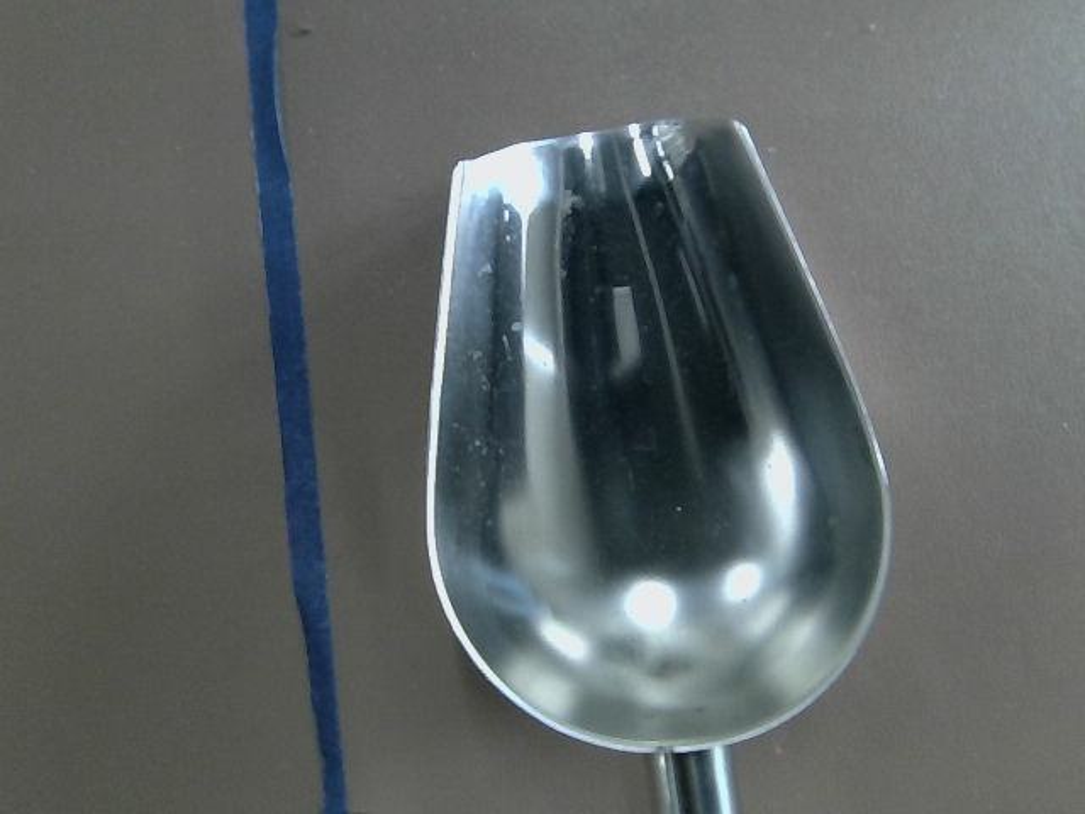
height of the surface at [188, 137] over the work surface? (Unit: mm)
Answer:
0 mm
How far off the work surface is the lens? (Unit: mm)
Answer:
213 mm
